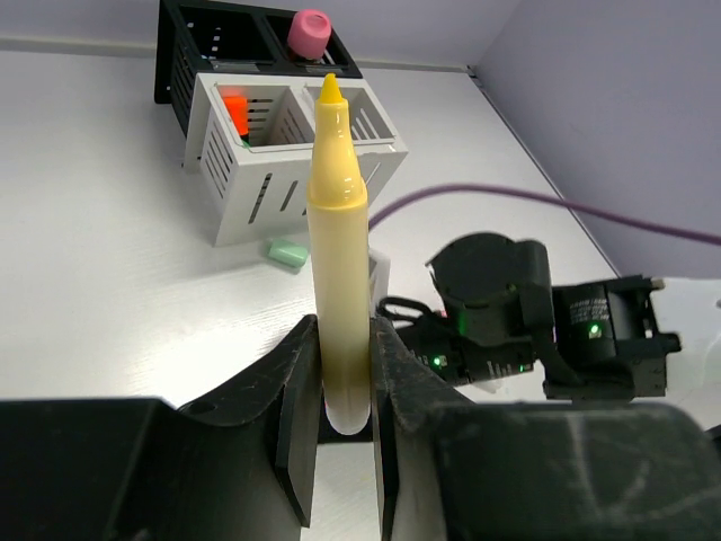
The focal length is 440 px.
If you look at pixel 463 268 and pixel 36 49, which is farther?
pixel 36 49

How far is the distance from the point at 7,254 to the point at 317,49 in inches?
14.07

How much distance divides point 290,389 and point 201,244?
40.0 cm

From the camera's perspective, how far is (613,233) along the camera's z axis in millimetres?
794

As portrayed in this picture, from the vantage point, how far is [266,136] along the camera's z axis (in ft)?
1.56

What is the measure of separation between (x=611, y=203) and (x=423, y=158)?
1.219 ft

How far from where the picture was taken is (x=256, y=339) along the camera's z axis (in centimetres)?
42.4

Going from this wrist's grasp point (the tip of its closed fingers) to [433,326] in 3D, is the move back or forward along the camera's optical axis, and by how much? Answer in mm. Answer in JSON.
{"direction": "forward", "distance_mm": 185}

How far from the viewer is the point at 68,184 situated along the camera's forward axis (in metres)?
0.42

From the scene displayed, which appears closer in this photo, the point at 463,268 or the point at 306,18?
the point at 463,268

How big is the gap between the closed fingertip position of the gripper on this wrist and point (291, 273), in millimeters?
337

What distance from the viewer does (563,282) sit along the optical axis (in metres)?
0.68

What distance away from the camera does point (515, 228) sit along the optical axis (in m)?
0.69

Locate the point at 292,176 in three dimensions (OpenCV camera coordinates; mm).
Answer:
(-66, -92, 404)

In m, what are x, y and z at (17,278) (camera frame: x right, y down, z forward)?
(-0.289, 0.002, 0.363)

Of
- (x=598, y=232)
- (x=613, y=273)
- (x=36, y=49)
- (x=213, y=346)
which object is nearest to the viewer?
(x=213, y=346)

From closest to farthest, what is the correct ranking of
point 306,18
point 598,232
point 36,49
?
1. point 306,18
2. point 36,49
3. point 598,232

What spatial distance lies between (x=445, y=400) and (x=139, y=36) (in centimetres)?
66.0

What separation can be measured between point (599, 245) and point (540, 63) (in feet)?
1.20

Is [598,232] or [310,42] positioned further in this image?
[598,232]

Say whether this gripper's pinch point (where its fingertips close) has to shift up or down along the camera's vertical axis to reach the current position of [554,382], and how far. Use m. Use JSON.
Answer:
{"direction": "down", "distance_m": 0.055}

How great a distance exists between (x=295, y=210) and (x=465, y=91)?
0.56m

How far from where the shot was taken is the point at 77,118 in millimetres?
463

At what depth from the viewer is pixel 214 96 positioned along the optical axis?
38.4 cm

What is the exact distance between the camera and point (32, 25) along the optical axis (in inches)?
19.54

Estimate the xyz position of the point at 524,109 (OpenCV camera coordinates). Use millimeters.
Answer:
(323, -336, 882)

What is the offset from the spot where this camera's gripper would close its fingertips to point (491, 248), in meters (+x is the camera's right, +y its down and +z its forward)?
(0.087, -0.034, 0.130)
